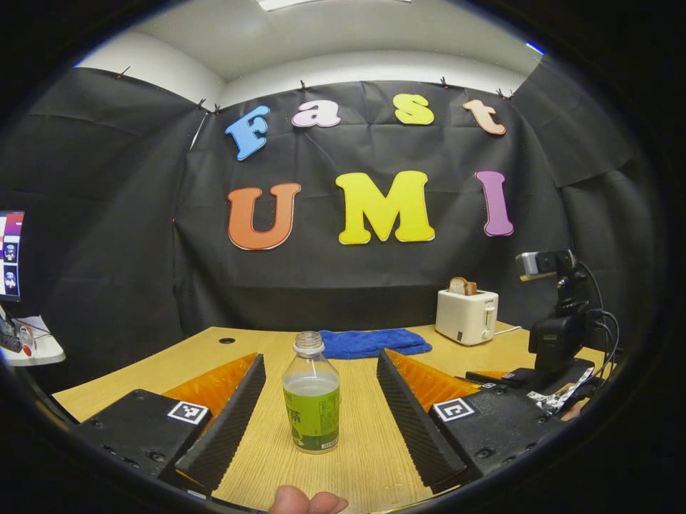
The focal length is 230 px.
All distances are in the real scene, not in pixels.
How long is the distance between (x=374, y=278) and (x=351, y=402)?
1.595 feet

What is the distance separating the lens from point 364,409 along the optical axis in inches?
11.54

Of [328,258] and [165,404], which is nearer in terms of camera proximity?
[165,404]

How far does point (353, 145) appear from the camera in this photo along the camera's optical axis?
2.669 ft

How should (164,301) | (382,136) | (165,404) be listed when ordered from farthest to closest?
(382,136)
(164,301)
(165,404)

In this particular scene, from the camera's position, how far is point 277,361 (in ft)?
1.597

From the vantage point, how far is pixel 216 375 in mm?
96

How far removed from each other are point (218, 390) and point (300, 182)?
0.827 m

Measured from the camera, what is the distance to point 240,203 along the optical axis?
80.0cm

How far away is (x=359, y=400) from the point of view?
1.058 ft

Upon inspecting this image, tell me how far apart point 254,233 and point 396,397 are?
78.5 cm

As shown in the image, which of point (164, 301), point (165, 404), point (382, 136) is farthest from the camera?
point (382, 136)

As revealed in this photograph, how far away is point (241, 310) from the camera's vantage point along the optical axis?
2.423ft

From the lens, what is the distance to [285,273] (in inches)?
29.56

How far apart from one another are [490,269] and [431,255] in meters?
0.266

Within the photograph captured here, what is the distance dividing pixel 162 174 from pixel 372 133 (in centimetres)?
93.3

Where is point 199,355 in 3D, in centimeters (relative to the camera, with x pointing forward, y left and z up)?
(46.5, 37.4, -29.8)

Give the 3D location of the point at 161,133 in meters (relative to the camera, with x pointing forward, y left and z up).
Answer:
(0.668, 0.837, 0.696)

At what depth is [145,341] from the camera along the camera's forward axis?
1.801 ft

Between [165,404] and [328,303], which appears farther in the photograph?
[328,303]

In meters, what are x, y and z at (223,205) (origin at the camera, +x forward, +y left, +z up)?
(0.800, 0.472, 0.240)

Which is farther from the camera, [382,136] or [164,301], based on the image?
[382,136]

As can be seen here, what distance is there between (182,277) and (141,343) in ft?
1.165
